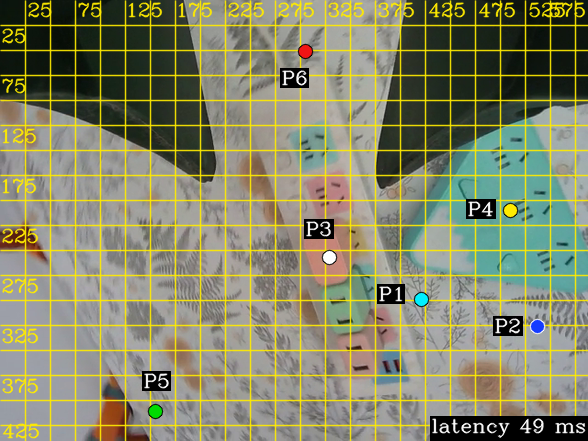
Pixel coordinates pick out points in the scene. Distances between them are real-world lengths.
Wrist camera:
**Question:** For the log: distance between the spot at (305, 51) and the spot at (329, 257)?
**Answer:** approximately 0.18 m

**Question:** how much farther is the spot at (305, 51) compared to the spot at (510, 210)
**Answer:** approximately 0.05 m

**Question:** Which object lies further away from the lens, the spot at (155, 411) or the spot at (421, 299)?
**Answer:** the spot at (155, 411)

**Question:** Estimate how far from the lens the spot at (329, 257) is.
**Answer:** approximately 0.28 m

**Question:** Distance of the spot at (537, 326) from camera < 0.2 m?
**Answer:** no

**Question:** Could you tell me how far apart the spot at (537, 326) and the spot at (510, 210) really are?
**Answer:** approximately 0.12 m

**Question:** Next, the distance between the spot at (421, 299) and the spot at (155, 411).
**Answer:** approximately 0.39 m

